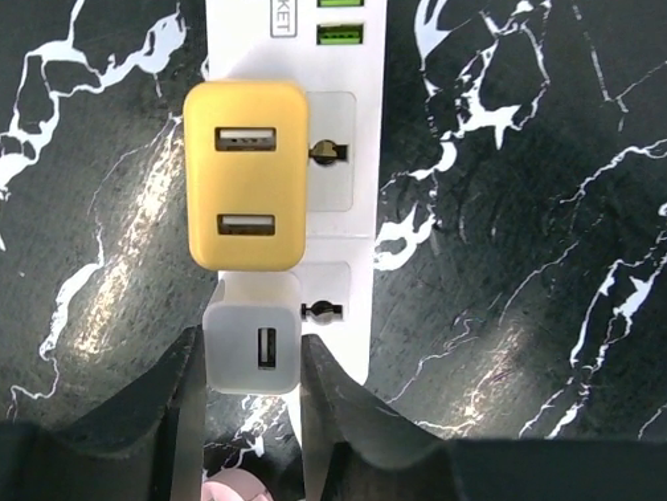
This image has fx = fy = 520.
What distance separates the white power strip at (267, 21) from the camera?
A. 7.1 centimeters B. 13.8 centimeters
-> B.
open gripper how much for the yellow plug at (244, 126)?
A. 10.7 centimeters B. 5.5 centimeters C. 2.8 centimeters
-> C.
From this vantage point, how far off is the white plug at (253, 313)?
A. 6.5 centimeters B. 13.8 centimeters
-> B.
